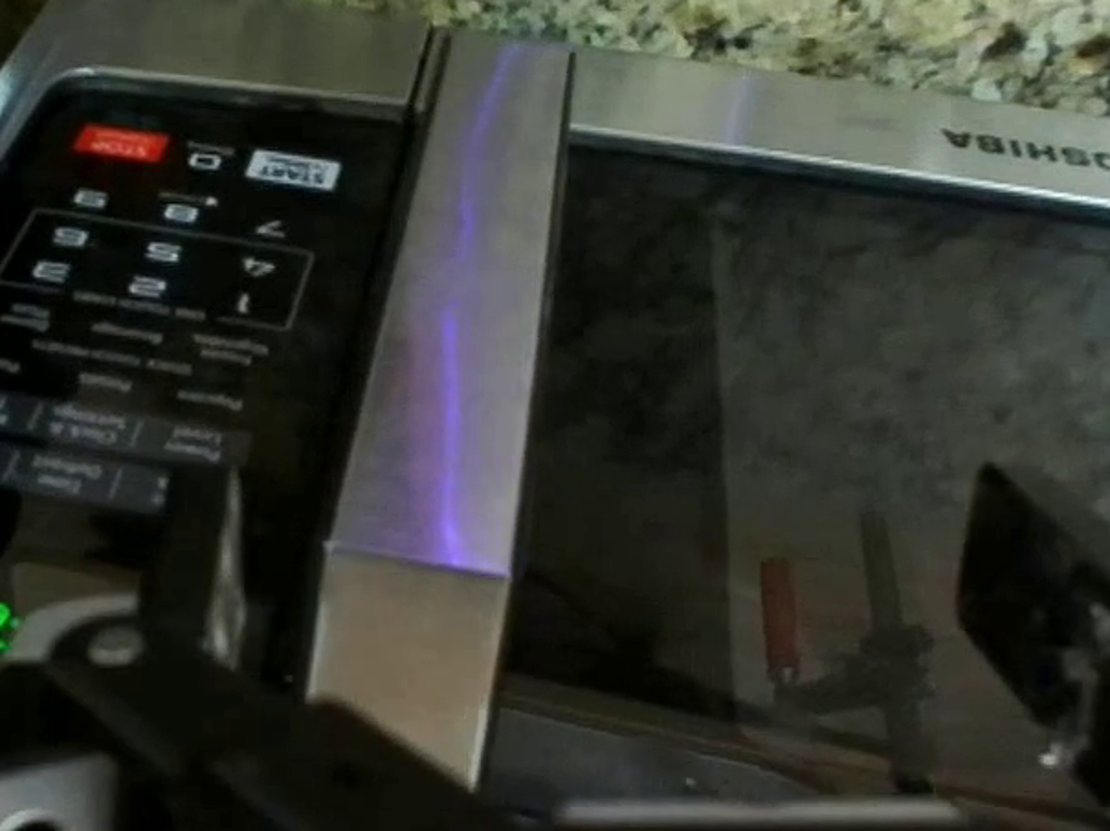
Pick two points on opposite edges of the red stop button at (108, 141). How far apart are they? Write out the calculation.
Physical size ≈ 2.1 cm
Endpoints: (75, 137), (167, 150)
Size in the image = sqrt((167 - 75)^2 + (150 - 137)^2) = 93 px
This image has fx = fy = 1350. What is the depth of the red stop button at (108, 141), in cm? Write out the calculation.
Depth = focal length * physical size / size in the image = 1350 * 2.1 / 93 = 30.5 cm
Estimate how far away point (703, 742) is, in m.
0.198
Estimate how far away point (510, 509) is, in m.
0.177
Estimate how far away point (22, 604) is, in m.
0.208
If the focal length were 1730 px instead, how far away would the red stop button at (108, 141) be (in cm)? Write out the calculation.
Depth = focal length * physical size / size in the image = 1730 * 2.1 / 93 = 39.1 cm
